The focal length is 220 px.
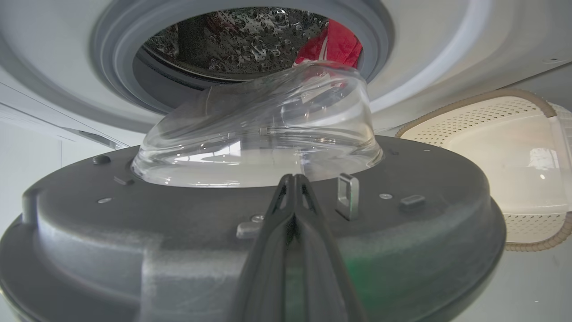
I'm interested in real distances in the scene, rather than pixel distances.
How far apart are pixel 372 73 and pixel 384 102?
0.10 metres

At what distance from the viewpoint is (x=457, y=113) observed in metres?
0.35

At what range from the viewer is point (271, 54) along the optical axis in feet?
1.30

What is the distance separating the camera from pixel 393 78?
1.015ft

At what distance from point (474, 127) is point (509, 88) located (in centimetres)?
10.9

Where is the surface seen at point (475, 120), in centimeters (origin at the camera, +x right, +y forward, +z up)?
(32.2, 36.7, 9.4)

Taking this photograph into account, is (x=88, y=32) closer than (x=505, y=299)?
Yes

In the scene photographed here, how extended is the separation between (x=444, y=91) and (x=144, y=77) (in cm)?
41.6

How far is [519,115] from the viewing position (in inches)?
12.92

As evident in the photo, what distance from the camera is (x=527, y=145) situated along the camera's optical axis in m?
0.36

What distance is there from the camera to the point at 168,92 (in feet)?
1.05

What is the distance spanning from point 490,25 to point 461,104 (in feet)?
0.65

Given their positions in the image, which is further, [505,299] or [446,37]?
[505,299]

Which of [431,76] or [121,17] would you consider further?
[431,76]

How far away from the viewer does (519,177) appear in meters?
0.38

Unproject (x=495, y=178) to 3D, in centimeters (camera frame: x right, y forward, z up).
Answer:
(40.3, 41.1, -0.5)

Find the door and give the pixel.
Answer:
[179, 232]

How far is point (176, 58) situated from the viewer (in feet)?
1.10
